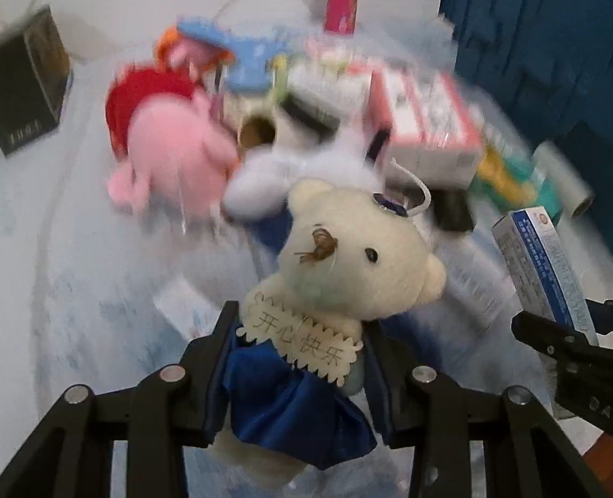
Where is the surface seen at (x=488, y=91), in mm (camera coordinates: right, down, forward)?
(310, -256, 444)

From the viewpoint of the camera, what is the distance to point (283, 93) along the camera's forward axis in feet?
0.974

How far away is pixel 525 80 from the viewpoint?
33.0 cm

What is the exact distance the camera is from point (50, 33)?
1.183 feet

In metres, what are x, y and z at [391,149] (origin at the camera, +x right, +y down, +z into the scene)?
(0.065, -0.074, 0.237)

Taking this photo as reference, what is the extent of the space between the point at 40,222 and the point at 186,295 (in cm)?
23.1

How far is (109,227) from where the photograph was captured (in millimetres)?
285

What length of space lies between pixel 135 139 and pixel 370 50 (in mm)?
512

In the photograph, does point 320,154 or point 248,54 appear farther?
point 248,54

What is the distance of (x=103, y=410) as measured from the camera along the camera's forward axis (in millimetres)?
63

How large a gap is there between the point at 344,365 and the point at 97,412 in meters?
0.070

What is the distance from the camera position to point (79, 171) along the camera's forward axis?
32.7cm

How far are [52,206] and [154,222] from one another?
14.9 cm

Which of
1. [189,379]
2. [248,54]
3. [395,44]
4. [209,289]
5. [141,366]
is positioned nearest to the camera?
[189,379]

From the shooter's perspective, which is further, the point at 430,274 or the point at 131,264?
the point at 131,264

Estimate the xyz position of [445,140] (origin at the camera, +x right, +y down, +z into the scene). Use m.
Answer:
(0.108, -0.083, 0.230)

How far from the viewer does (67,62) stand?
17.49 inches

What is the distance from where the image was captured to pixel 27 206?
29.3cm

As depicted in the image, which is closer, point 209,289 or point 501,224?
point 501,224

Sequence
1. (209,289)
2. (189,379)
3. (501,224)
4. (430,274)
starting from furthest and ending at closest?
1. (209,289)
2. (501,224)
3. (430,274)
4. (189,379)

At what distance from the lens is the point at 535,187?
272 mm

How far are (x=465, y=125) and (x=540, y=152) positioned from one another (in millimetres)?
208

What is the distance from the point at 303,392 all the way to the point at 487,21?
0.520m
